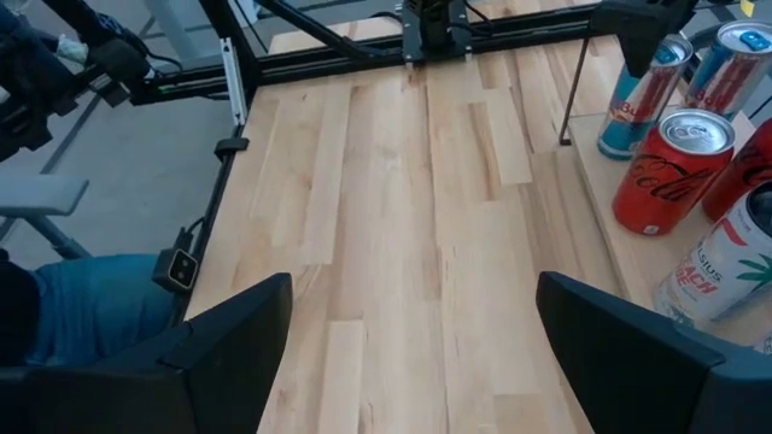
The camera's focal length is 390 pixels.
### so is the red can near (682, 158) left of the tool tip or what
No.

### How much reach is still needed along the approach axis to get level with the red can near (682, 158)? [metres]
Approx. 0.220 m.

